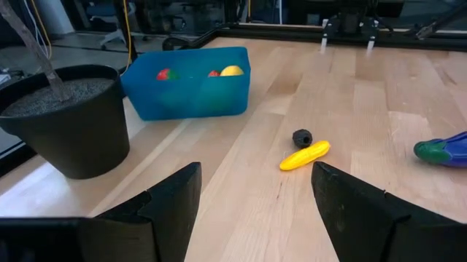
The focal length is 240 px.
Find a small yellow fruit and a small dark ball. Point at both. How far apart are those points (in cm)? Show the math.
Small yellow fruit: pixel (232, 68), depth: about 39.0 cm
Small dark ball: pixel (302, 137), depth: about 27.7 cm
Difference across the image: about 14.0 cm
Depth difference = 39.0 - 27.7 = 11.3 cm
Distance = sqrt(difference across the image^2 + depth difference^2) = sqrt(14.0^2 + 11.3^2) = 18.0 cm
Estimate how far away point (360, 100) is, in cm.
37.1
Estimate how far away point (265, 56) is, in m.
0.553
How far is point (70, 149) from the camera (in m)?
0.238
